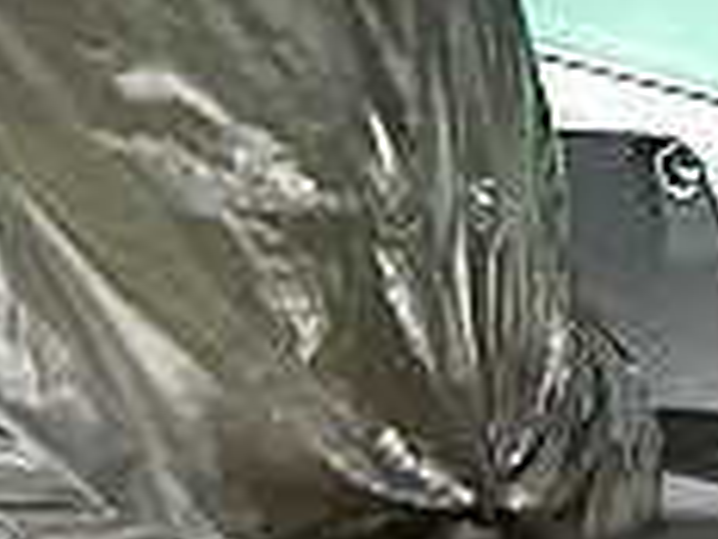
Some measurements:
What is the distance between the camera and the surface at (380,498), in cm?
12.6 centimeters.
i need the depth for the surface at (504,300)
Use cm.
14.0 centimeters.
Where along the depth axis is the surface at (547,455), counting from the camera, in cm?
14.1 centimeters.
